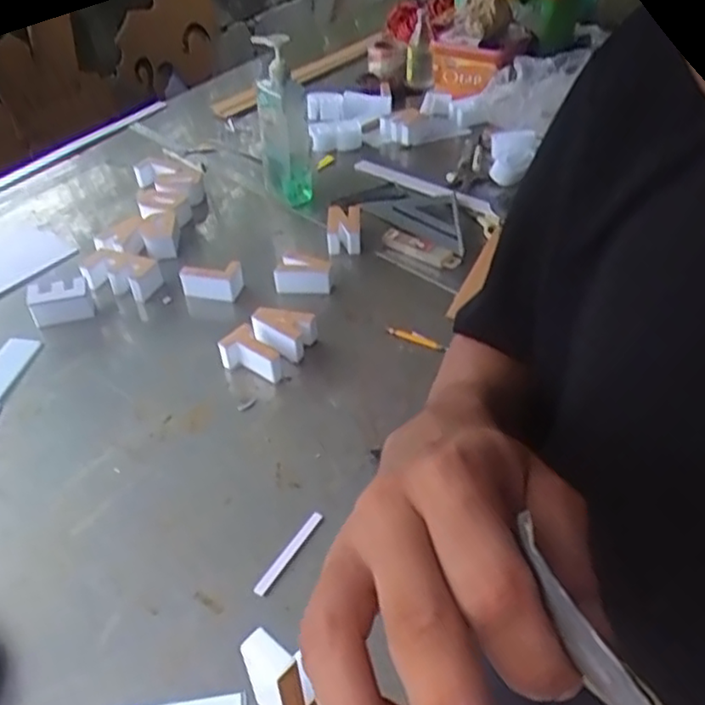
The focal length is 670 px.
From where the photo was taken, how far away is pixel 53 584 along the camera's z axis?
693mm

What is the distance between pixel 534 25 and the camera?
5.260 ft

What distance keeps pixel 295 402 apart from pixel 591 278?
618mm

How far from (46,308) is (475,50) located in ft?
3.542

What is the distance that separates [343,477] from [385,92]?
1.053 meters

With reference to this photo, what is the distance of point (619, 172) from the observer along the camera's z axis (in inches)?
11.54

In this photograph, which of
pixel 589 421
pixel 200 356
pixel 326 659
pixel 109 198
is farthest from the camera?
pixel 109 198

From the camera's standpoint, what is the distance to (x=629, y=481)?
0.281 metres

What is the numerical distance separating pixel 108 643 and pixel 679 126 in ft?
2.139

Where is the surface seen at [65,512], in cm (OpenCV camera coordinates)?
(-33.1, 18.5, 77.7)

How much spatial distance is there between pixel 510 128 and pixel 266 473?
2.894 feet

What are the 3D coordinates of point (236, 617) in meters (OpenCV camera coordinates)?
(-0.115, 0.262, 0.664)

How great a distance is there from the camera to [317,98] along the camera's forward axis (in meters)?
1.471

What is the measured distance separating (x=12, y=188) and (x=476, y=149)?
0.972 metres

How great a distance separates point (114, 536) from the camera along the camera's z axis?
0.744 metres

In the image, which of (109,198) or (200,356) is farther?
(109,198)

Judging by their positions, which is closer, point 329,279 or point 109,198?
point 329,279

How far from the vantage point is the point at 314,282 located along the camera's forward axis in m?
1.048

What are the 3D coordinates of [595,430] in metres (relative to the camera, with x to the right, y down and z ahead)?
(0.113, 0.036, 0.312)

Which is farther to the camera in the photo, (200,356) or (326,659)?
(200,356)

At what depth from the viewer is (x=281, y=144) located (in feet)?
3.840

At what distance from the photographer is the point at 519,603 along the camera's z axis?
0.174 m

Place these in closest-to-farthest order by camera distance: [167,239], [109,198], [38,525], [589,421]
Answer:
[589,421] < [38,525] < [167,239] < [109,198]
